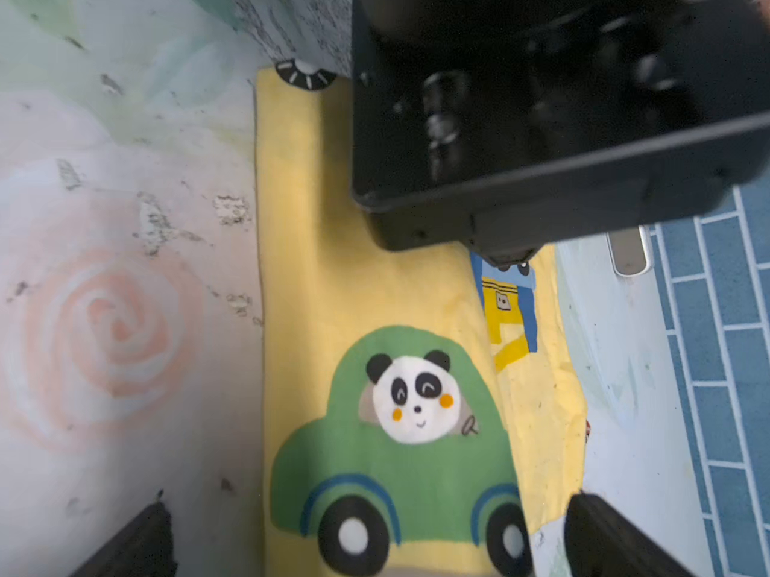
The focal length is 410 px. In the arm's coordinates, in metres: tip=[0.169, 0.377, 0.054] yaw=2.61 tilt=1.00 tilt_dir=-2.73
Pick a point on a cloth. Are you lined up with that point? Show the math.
Cloth: pixel (394, 414)
Going straight down, the gripper lands at: (363, 513)
Gap right in the picture ≈ 0.006 m
Gap up in the picture ≈ 0.021 m
Picture right, in the arm's axes = (cos(yaw), sin(yaw)) = (cos(2.61), sin(2.61)) = (-0.862, 0.507)
Picture up, in the arm's axes = (-sin(yaw), cos(yaw)) = (-0.507, -0.862)
Move = gap right × picture right + gap up × picture up = 0.006 × (-0.862, 0.507) + 0.021 × (-0.507, -0.862) = (-0.016, -0.015) m
Goal = tip + move = (0.169, 0.377) + (-0.016, -0.015) = (0.153, 0.362) m
Distance to move = √((-0.016)² + (-0.015)²) = 0.022 m
Lined up (within 0.02 m)? 0.022 ≥ 0.02, so no
